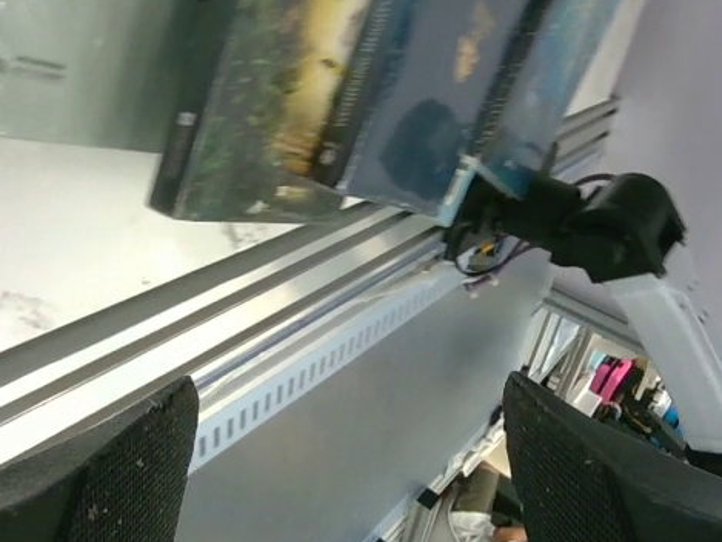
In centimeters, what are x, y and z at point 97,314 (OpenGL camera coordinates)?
(-11.4, -1.9, -25.9)

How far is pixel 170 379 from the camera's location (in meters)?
0.31

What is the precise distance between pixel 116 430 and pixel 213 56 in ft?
0.43

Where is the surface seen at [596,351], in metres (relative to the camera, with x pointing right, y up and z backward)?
(0.558, -0.192, -1.422)

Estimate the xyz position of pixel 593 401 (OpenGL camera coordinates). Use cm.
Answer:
(58.4, -32.7, -150.0)

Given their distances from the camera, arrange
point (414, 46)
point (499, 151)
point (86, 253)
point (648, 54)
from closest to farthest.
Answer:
point (86, 253) < point (414, 46) < point (499, 151) < point (648, 54)

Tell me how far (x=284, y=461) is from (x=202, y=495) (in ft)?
0.28

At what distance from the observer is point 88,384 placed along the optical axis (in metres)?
0.27

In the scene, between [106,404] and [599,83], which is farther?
[599,83]

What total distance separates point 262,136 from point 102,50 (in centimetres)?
6.0

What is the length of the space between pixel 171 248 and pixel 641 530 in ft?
0.79

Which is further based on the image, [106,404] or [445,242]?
[445,242]

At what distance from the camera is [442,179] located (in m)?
0.37

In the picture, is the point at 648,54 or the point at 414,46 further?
the point at 648,54

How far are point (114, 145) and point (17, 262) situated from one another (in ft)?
0.19

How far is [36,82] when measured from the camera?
0.587ft

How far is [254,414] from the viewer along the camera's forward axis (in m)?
0.39

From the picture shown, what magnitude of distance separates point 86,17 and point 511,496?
11.858 feet

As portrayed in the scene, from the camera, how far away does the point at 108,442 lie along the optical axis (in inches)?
3.72

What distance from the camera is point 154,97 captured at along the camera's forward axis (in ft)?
0.70

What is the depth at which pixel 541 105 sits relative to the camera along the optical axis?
44.9cm

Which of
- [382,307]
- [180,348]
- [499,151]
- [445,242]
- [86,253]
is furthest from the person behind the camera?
[445,242]

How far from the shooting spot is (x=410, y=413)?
644 mm
